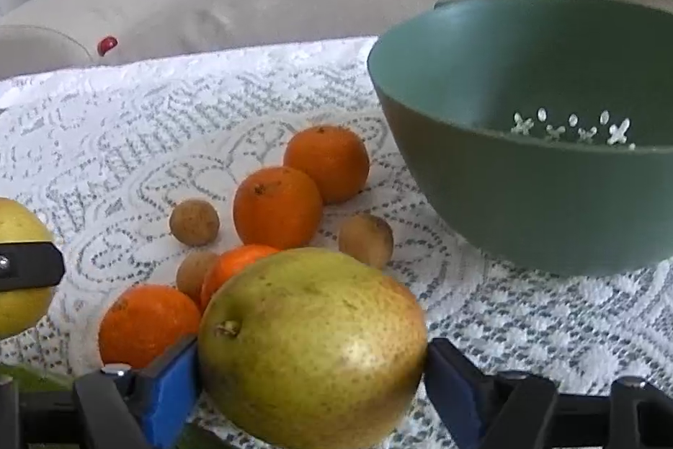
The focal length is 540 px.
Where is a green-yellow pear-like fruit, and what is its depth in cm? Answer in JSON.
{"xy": [314, 353], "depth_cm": 11.7}
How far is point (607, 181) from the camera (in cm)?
15.6
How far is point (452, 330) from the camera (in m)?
0.21
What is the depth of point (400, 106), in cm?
19.9
